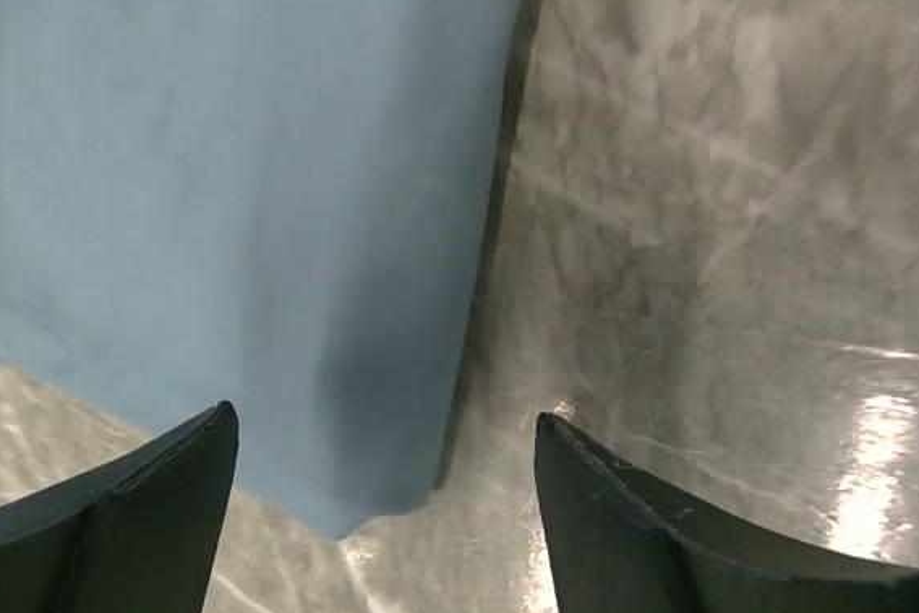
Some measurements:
pointing line of jaws within 4 centimeters of the grey-blue cloth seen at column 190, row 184
(A) Yes
(B) No
=> B
The grey-blue cloth: still ahead of the fingertips after they advance 8.6 centimeters in the direction they face?
(A) Yes
(B) No
=> A
